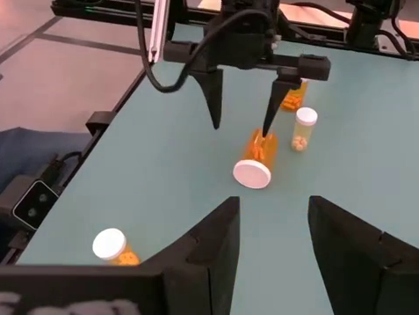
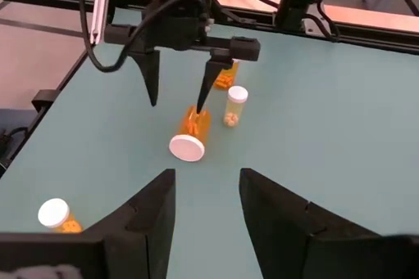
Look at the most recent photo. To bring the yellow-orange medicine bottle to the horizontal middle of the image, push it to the right.
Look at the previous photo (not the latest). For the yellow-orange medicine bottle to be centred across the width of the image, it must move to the right.
